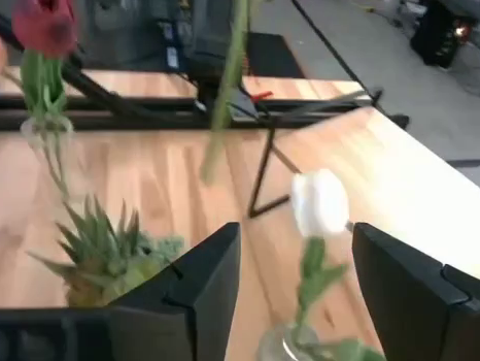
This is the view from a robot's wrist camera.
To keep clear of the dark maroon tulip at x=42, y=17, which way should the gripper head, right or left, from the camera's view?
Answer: right
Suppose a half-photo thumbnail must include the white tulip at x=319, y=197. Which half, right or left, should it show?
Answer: right
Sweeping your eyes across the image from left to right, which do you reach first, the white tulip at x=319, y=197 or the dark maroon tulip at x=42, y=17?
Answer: the dark maroon tulip
